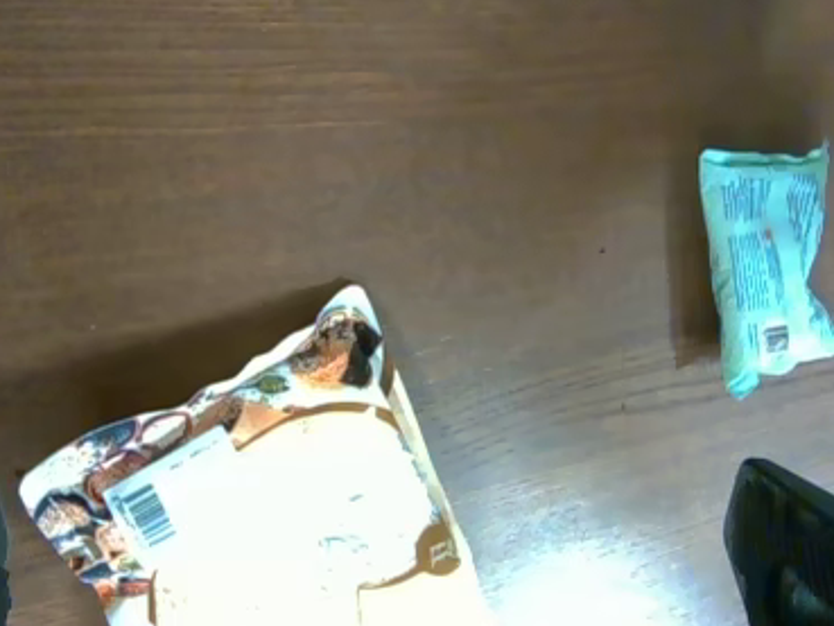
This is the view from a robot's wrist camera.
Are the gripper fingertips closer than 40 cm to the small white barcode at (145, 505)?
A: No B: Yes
B
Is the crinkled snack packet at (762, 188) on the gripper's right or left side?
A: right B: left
A
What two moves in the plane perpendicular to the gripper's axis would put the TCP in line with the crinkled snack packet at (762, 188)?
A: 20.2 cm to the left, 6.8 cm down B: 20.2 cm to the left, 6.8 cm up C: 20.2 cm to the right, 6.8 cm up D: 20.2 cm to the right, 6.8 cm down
D
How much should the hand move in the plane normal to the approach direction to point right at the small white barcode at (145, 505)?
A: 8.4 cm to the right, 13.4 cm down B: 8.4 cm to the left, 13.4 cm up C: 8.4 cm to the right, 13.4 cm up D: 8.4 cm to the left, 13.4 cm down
D
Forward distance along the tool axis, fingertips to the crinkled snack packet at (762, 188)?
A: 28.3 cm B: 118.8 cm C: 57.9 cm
A
